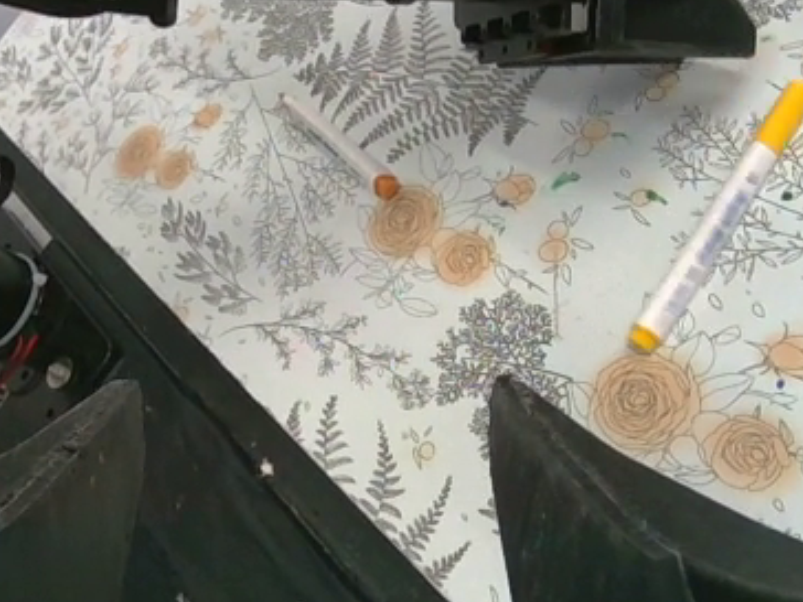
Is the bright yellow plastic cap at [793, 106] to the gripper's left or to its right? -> Right!
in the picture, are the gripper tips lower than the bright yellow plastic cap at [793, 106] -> Yes.
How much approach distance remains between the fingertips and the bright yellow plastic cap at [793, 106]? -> Looks like 19.6 cm.
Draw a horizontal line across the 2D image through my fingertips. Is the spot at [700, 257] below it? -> No.
